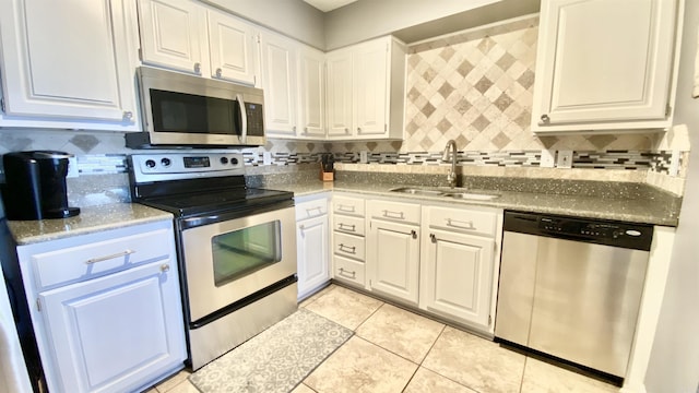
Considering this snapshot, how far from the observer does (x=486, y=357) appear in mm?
1694

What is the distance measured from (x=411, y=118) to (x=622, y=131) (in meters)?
1.41

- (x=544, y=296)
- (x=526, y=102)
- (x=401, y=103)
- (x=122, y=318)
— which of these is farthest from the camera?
(x=401, y=103)

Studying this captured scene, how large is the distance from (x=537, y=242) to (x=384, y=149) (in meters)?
1.55

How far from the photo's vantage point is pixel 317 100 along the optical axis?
2.69 metres

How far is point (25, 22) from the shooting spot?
49.3 inches

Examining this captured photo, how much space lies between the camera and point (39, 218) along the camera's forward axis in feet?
4.38

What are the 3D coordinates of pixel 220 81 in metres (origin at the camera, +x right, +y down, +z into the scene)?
(-0.83, -0.74, 1.85)

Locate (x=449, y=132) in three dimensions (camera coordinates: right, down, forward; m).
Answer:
(0.83, -0.53, 2.41)

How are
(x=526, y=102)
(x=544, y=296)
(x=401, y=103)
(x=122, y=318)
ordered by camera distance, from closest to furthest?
(x=122, y=318) → (x=544, y=296) → (x=526, y=102) → (x=401, y=103)

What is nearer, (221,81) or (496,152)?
(221,81)

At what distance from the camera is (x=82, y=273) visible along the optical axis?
3.96 feet

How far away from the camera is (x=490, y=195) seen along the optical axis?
2.12 m

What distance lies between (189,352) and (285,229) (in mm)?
878

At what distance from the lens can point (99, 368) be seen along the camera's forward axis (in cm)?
129

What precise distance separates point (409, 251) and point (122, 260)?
1650mm

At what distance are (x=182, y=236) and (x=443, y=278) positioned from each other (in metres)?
1.60

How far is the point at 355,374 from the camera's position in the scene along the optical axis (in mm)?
1569

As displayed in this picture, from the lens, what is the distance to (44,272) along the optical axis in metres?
1.12

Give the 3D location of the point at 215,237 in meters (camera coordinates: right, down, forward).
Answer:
(-0.76, 0.23, 1.64)

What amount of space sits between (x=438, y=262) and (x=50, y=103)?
2.25 m

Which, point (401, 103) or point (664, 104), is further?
point (401, 103)

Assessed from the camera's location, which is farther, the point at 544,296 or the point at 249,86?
the point at 249,86
